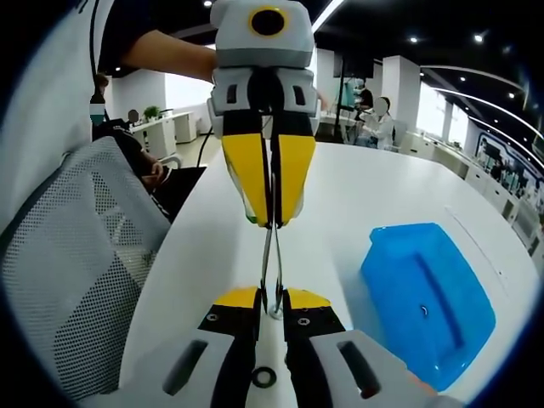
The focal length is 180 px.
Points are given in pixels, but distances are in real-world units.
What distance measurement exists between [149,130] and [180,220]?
337.6 centimetres

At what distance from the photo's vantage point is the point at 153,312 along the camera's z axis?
0.397ft

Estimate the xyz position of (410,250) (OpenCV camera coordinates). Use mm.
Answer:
(175, 53, 175)

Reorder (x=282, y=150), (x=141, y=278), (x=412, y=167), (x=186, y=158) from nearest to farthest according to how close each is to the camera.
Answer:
(x=282, y=150), (x=141, y=278), (x=412, y=167), (x=186, y=158)

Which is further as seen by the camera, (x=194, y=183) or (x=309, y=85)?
(x=194, y=183)

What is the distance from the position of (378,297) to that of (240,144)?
0.562 ft

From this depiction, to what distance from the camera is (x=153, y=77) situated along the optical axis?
2.864 meters

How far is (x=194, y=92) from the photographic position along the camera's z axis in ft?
11.004

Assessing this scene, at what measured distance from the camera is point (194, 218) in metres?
0.244

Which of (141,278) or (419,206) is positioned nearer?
(141,278)

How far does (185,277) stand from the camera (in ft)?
0.530

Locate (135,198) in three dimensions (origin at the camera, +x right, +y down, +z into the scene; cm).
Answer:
(-17.9, -1.3, 18.4)

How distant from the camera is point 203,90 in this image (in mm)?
3366

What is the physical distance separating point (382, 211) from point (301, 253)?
0.590 ft

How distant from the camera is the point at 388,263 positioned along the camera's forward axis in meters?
0.124

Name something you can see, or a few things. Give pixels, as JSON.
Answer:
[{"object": "tweezers", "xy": [266, 256]}]

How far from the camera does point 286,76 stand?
11.3 cm

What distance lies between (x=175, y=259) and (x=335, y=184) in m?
0.312
